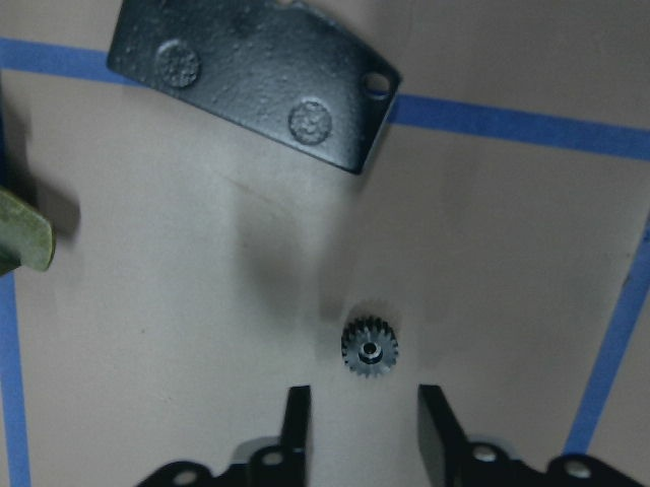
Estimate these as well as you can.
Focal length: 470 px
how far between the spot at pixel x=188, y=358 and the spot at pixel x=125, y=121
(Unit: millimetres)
Approx. 99 mm
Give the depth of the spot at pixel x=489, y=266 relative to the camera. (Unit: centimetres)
Approx. 18.3 cm
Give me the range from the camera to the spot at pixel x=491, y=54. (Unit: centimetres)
Approx. 16.1 cm
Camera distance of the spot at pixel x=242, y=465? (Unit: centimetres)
Approx. 11.4 cm
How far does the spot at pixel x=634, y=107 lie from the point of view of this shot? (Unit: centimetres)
Approx. 16.4 cm
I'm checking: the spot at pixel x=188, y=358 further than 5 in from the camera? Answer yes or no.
Yes
